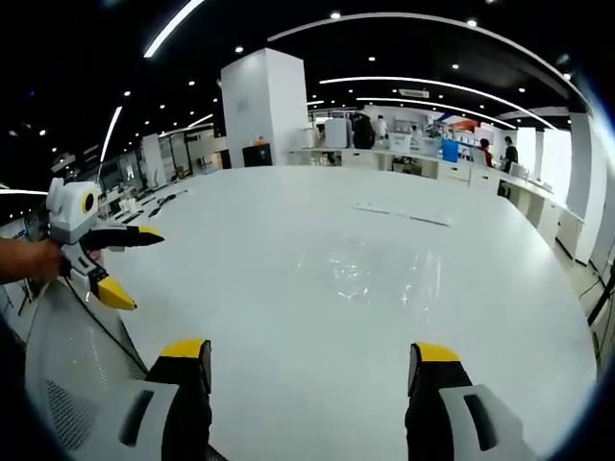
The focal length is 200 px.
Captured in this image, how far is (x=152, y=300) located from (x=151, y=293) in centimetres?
2.2

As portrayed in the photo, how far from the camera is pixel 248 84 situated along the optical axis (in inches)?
81.96

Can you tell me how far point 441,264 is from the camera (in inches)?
12.56

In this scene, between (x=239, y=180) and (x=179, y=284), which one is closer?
(x=179, y=284)

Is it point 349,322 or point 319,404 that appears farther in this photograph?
point 349,322

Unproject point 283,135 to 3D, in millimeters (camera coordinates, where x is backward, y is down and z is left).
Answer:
(-2483, -1547, 334)

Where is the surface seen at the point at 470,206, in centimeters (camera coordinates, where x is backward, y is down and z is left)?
(-56.9, -15.4, -60.4)

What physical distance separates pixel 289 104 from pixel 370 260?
2.936 metres

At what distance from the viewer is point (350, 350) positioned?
8.17 inches

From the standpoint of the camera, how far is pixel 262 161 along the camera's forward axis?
8.057 feet

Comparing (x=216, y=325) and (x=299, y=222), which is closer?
(x=216, y=325)

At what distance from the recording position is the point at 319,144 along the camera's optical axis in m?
2.463

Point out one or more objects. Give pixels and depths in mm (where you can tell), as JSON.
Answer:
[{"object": "bag", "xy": [371, 269], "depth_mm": 328}, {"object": "chair", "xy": [77, 365]}, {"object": "strip", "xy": [403, 215], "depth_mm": 509}]

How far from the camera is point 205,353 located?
8.2 centimetres

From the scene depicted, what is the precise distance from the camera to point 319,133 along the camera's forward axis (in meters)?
2.423

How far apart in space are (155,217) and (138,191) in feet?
17.500

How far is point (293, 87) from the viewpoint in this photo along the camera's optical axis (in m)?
2.332

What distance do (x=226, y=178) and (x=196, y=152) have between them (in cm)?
535.9
